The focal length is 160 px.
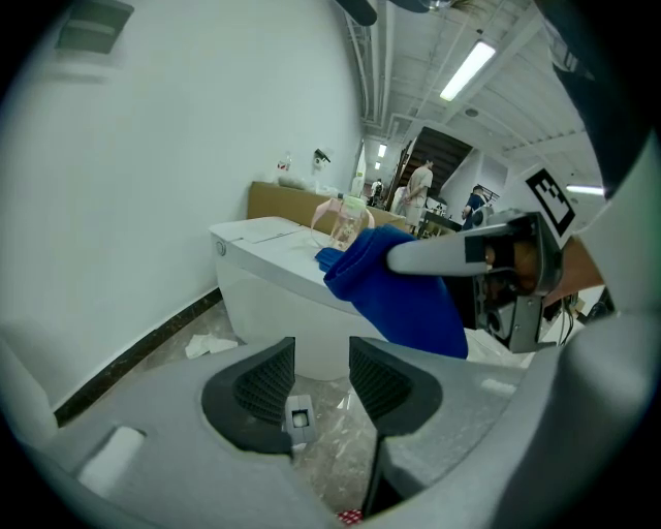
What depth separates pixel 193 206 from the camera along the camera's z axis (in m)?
0.496

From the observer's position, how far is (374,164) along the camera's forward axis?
13.699ft

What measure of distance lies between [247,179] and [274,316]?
722 mm

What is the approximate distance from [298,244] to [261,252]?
14.2 cm

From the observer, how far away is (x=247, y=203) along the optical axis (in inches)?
31.19

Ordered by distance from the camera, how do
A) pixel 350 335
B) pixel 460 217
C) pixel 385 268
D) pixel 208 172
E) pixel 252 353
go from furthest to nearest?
pixel 460 217
pixel 208 172
pixel 350 335
pixel 385 268
pixel 252 353

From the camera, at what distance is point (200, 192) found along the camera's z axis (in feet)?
1.657

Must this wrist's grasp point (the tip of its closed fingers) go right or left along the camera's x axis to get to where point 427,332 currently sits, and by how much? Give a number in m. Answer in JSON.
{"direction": "right", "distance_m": 0.076}

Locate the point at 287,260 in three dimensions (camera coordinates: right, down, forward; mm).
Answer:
(-95, -1, 378)

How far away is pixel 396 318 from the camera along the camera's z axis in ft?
0.391

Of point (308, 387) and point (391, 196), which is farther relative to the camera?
point (391, 196)

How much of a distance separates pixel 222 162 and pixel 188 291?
0.607 meters

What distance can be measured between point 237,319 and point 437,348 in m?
0.641

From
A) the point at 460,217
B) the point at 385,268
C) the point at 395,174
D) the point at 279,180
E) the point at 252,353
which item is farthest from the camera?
the point at 395,174

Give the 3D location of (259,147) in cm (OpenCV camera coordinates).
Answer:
(-36.4, -62.9, 70.7)

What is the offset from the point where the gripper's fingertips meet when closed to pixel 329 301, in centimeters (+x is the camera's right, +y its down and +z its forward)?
(0.1, 3.6, 23.1)

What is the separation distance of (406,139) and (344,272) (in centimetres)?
474.3

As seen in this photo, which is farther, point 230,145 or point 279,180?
point 279,180

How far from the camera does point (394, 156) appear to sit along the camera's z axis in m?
3.849

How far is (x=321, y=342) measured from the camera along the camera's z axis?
41.1cm

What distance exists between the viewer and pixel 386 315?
12.3 cm

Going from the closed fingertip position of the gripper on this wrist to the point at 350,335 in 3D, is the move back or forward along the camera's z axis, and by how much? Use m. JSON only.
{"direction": "forward", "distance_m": 0.262}

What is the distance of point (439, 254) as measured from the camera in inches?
3.69

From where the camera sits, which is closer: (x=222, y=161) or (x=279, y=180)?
(x=222, y=161)

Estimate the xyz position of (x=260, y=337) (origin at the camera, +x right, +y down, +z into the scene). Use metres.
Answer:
(-0.241, 0.282, 0.519)

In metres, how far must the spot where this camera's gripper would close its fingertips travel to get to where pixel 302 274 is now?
0.242

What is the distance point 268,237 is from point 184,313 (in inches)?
23.07
